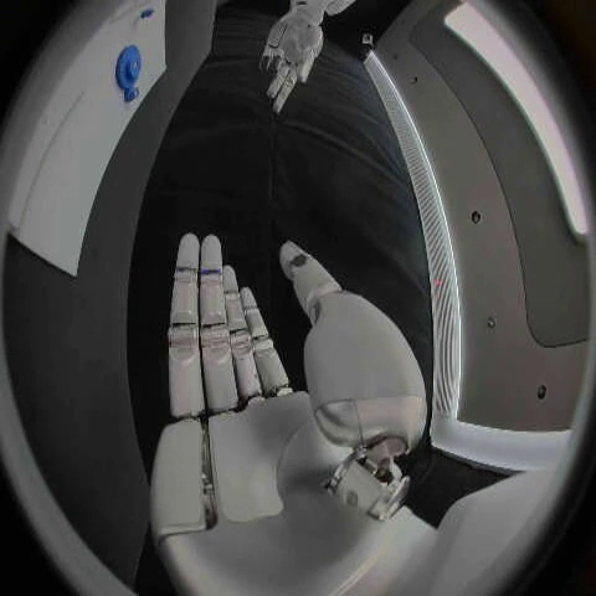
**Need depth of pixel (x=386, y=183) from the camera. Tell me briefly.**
Looks like 40.7 inches.

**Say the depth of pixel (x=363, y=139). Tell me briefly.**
The depth is 40.1 inches.

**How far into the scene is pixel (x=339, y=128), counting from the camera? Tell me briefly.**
36.8 inches or so.

